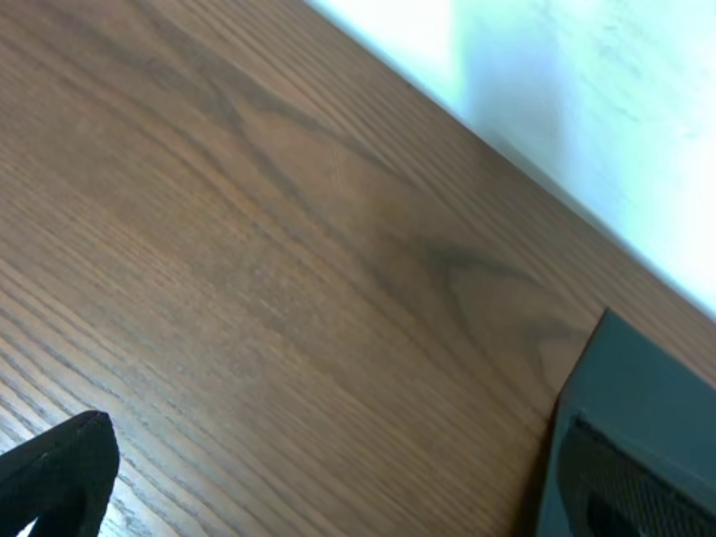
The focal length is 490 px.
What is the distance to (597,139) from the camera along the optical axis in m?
0.34

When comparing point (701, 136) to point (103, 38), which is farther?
point (103, 38)

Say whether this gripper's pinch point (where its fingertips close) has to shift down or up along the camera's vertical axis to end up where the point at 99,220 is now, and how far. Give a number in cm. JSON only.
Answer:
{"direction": "up", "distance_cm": 6.5}

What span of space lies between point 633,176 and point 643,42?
0.10 metres

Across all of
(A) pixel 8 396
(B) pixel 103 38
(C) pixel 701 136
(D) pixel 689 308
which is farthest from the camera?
(D) pixel 689 308

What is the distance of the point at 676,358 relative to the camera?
385 mm

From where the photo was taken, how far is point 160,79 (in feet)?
1.08

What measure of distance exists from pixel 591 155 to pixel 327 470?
0.942ft

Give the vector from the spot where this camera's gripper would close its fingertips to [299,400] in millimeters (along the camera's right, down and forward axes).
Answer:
(-33, 52, 219)

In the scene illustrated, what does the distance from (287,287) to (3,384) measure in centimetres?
18.0

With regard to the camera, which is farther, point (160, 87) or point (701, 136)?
point (160, 87)

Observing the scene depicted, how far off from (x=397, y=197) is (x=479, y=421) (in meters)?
0.17

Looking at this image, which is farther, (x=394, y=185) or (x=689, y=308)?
(x=689, y=308)

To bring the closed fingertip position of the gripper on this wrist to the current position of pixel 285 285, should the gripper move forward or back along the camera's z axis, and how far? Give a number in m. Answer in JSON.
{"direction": "forward", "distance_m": 0.230}

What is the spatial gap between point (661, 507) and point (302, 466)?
0.881ft

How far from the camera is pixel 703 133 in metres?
0.30

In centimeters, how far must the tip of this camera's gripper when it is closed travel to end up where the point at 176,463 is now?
23.8

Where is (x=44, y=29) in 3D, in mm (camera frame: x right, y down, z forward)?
(-214, -163, 316)

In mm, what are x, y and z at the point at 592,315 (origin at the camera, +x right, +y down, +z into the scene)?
(177, 36, 375)

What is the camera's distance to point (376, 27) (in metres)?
0.36

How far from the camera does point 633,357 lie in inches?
14.84

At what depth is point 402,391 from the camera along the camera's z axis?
13.03 inches

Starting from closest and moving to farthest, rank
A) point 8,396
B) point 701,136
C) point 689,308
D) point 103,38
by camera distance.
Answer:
point 8,396
point 701,136
point 103,38
point 689,308

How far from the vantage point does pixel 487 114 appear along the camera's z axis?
0.38m

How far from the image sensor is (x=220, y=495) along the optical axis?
29.3 cm

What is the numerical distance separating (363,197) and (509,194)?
115 mm

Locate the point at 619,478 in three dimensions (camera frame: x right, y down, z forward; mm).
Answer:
(41, 33, 77)
